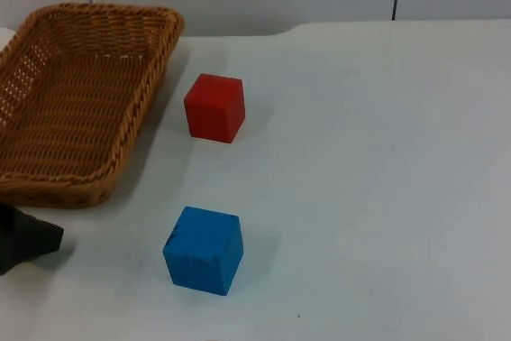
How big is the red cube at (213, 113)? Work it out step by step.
Actual span: about 6.6 cm
Edge pixels: (209, 139), (220, 76)
Span in pixels = sqrt((220 - 209)^2 + (139 - 76)^2) = 64 px
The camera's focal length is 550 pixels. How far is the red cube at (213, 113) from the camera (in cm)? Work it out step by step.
Distance = focal length * actual span / span in pixels = 550 * 6.6 / 64 = 56.7 cm
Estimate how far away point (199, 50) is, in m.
0.701
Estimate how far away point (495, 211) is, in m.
0.494
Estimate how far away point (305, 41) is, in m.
0.693
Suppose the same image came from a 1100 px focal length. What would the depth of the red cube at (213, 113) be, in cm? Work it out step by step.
Distance = focal length * actual span / span in pixels = 1100 * 6.6 / 64 = 113.4 cm
